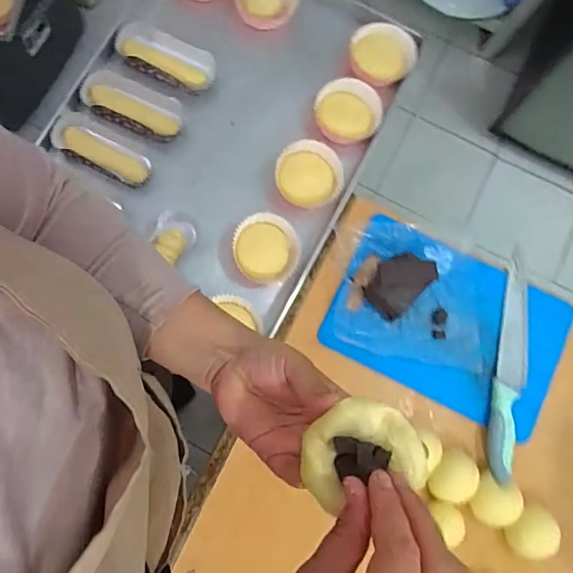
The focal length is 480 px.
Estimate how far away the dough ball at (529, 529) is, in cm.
58.1
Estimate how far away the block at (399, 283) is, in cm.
62.1
